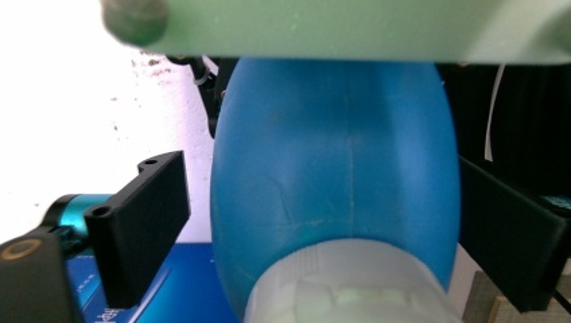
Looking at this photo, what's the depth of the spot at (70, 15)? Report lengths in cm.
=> 28.3 centimetres.
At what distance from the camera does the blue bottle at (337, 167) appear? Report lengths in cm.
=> 5.9 centimetres.
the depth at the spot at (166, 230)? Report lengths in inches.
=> 3.6 inches.
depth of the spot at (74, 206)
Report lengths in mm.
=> 73 millimetres.
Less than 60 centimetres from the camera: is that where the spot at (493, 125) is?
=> Yes.
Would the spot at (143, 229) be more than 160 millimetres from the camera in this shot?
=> No.
